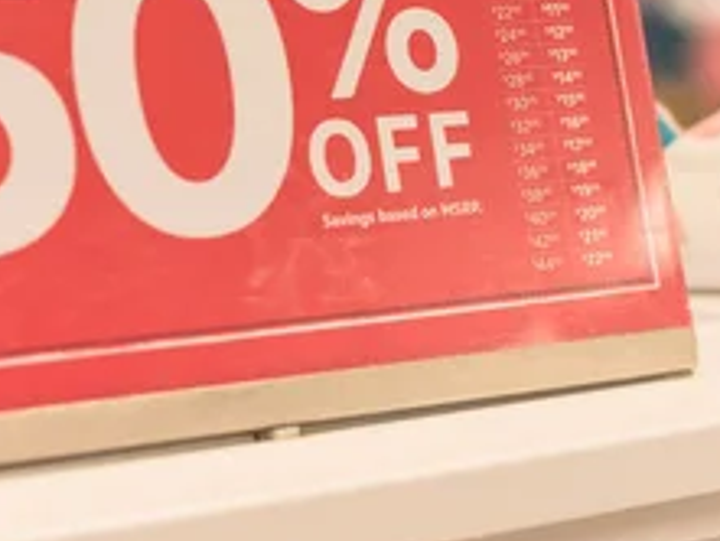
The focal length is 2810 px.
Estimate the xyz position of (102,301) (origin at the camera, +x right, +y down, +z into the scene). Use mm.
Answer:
(-137, 16, 1504)

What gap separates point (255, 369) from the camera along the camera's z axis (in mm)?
1545

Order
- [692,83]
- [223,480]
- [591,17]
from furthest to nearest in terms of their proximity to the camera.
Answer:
[692,83] → [591,17] → [223,480]

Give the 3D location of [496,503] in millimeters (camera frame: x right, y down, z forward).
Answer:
(72, 122, 1481)

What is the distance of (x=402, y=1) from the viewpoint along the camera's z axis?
165 centimetres

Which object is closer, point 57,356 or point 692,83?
point 57,356

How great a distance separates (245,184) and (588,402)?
24cm

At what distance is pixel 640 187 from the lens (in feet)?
5.65

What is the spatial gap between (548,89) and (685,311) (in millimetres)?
159

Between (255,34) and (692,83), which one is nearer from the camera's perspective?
(255,34)

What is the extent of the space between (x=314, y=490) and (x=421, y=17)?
0.36 meters

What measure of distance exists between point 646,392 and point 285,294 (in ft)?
0.78

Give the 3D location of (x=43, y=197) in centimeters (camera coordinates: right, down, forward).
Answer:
(-17, -4, 149)

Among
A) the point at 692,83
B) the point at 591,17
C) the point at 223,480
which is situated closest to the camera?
the point at 223,480

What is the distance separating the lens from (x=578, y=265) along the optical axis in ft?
5.53

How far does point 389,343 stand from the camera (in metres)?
1.60

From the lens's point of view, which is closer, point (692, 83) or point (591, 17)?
point (591, 17)

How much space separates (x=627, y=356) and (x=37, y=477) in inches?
15.8

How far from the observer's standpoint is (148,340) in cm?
151

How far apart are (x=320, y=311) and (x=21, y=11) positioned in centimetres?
24

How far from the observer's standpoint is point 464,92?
1664mm

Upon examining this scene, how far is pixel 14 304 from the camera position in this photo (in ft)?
4.84

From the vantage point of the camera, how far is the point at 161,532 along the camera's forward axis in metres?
1.36
